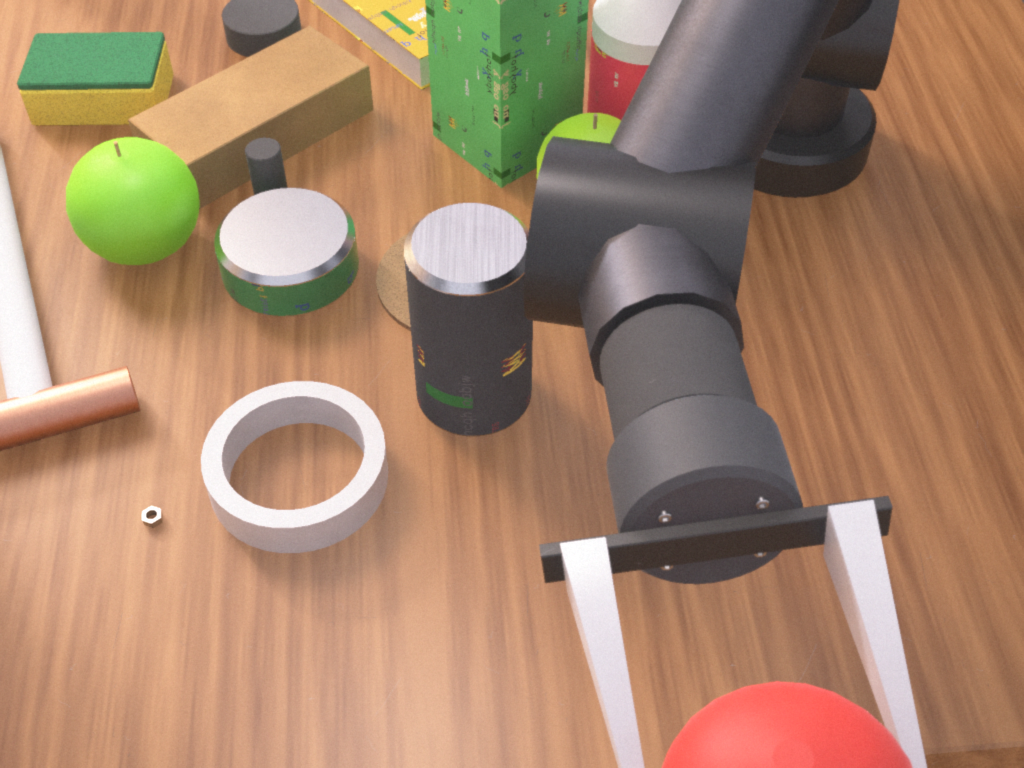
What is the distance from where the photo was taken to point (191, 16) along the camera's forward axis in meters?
0.980

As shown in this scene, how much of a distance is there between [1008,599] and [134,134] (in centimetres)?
60.3

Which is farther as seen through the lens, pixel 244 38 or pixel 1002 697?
pixel 244 38

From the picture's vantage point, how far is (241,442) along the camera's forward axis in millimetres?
709

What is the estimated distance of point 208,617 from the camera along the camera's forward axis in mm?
647

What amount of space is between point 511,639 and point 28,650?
239 millimetres

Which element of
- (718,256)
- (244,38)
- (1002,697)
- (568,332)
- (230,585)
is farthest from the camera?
(244,38)

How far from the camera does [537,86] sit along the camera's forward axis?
32.05 inches

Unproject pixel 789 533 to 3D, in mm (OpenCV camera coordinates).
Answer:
(97, 52, 449)

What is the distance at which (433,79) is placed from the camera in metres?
0.848

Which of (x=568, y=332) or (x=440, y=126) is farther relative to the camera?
(x=440, y=126)

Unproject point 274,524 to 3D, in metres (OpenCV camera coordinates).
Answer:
(-0.121, 0.072, 0.654)

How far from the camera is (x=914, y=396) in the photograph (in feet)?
2.426

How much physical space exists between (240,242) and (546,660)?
0.317 meters

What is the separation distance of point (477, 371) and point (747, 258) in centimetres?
22.9

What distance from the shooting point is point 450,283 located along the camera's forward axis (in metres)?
0.629

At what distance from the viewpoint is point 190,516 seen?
0.686 meters
